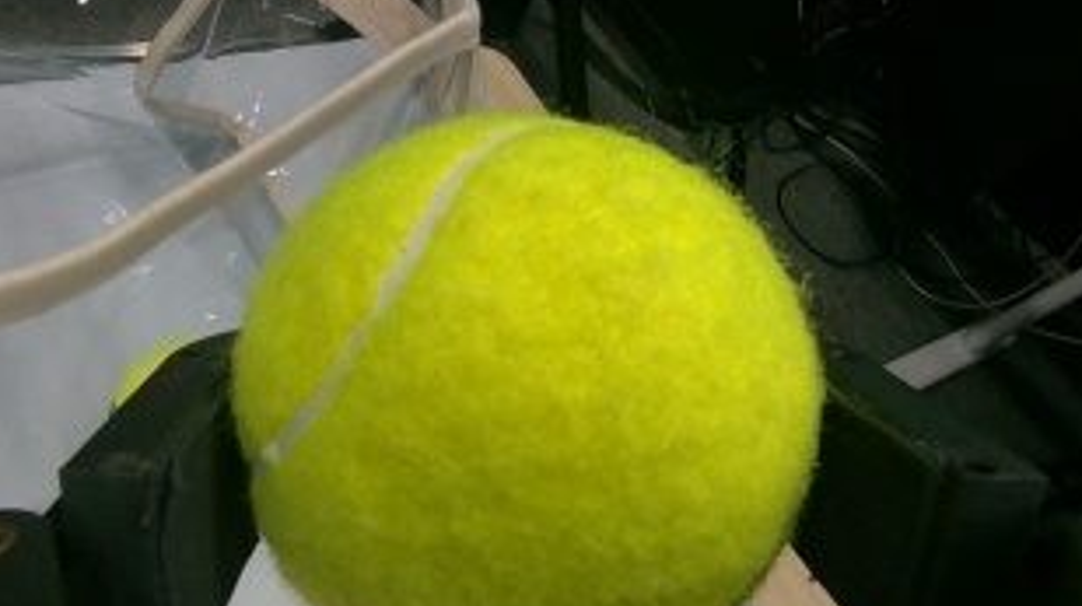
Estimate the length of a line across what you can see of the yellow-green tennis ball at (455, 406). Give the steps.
Real span ≈ 5.8 cm
Endpoints: (236, 406), (817, 406)
Span in the image = 817 - 236 = 581 px
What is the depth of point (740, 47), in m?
1.462
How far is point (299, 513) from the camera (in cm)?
7.4
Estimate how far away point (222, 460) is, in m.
0.080
